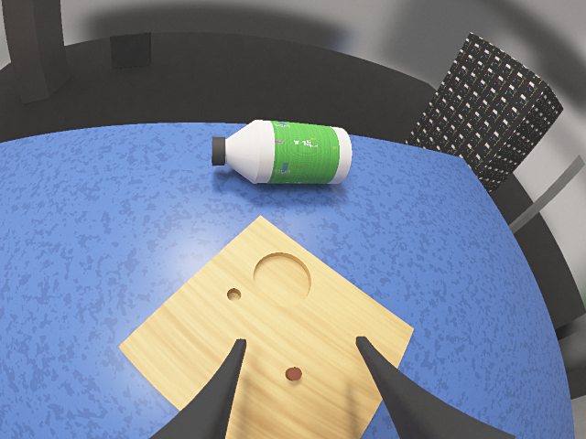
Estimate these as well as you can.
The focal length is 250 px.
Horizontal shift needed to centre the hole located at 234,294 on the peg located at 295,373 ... 7.4 centimetres
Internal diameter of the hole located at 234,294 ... 1.1 centimetres
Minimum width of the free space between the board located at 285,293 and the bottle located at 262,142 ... 3.8 centimetres
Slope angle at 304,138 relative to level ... 23°
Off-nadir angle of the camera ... 39°
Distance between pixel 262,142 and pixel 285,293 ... 13.7 centimetres
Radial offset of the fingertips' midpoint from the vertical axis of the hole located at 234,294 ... 5.9 centimetres
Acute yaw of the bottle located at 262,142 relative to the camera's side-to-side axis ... 13°
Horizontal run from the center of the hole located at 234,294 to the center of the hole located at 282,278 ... 4.2 centimetres
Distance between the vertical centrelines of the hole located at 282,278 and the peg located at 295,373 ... 7.8 centimetres
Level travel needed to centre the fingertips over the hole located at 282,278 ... 6.0 centimetres
